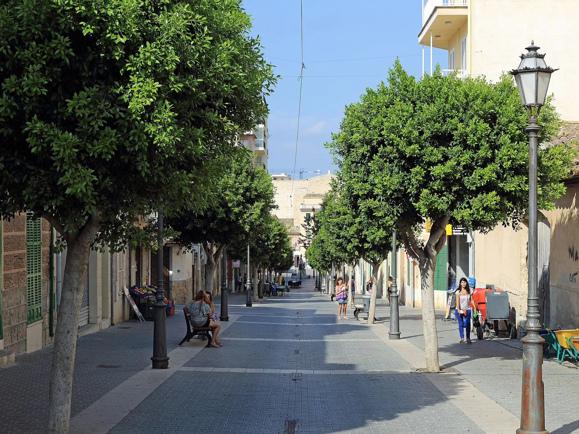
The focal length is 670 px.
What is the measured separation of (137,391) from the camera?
34.8ft

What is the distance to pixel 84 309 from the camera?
20.1 meters

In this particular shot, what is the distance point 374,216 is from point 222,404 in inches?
188

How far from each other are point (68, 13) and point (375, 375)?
8636 mm

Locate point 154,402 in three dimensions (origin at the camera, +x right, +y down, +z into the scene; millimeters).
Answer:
(-1966, 2701, 9744)

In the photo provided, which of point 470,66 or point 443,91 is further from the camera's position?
point 470,66

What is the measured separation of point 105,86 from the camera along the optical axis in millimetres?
6608

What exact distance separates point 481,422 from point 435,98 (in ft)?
20.4

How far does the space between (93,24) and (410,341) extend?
14451 millimetres

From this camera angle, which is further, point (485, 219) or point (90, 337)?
point (90, 337)

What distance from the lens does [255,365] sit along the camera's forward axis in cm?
1382

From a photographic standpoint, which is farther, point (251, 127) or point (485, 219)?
point (485, 219)

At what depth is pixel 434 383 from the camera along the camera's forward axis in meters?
11.5

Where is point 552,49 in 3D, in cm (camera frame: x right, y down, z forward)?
(1084, -692, 2733)

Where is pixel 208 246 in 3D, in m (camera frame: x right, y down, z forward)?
(-3.14, 1.15, 26.02)

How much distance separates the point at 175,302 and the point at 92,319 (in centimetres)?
1654

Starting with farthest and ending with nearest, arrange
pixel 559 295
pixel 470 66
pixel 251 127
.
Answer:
pixel 470 66 → pixel 559 295 → pixel 251 127

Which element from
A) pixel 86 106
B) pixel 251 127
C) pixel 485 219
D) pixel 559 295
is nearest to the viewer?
pixel 86 106

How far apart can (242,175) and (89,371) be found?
14014mm

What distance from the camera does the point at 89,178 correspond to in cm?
620

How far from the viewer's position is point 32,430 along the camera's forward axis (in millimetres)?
7815

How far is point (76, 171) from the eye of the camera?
6248mm

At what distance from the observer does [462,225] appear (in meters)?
12.8
